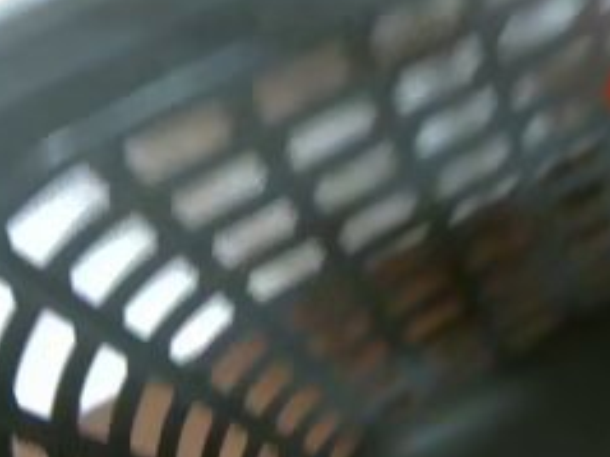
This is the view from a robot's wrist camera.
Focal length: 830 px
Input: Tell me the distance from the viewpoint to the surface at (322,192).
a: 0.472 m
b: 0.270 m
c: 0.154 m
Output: b
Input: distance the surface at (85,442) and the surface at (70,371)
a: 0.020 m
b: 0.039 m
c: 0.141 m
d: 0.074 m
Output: a
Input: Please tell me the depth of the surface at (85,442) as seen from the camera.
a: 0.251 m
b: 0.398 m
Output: a
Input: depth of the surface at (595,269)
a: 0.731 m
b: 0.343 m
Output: b
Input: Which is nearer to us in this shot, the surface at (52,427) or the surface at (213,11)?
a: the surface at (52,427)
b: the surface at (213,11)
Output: b
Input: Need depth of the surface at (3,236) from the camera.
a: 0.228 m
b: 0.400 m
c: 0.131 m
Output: a
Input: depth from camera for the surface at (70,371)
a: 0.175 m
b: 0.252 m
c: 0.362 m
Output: b
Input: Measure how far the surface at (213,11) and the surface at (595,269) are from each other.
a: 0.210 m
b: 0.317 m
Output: a
